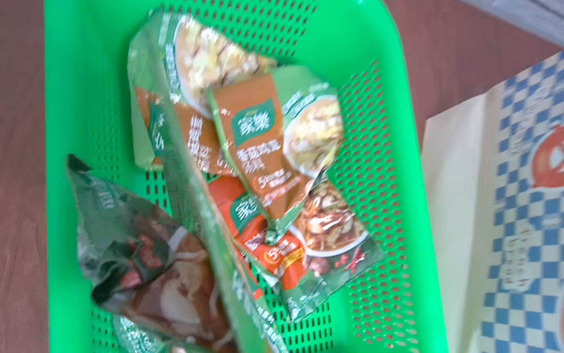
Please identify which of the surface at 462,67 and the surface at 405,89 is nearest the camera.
The surface at 405,89
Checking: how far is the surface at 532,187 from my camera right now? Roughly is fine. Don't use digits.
Twenty-seven centimetres
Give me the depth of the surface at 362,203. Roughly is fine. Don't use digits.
Thirty centimetres
